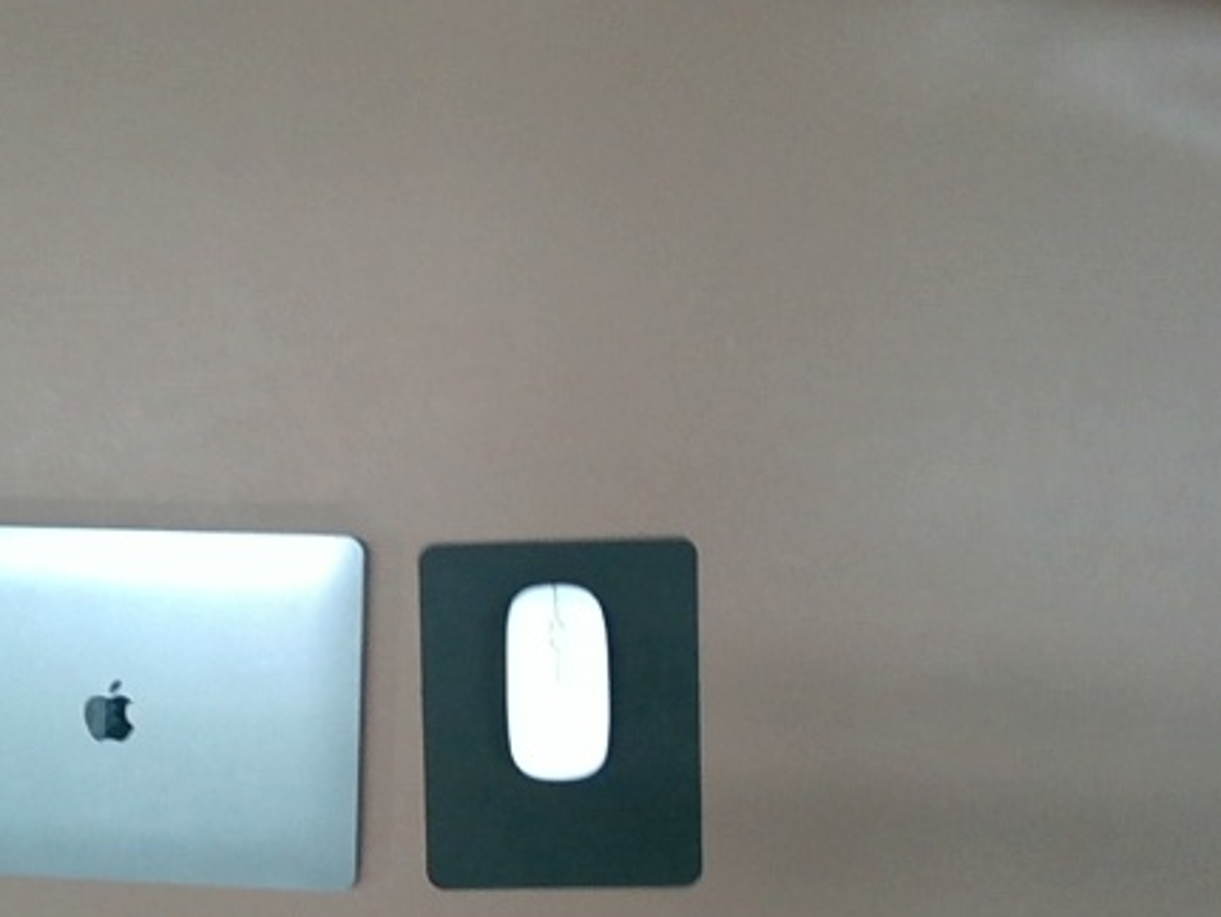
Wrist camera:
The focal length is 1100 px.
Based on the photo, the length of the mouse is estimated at 5 inches.
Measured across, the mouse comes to 2 inches.
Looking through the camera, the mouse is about 25 inches away.
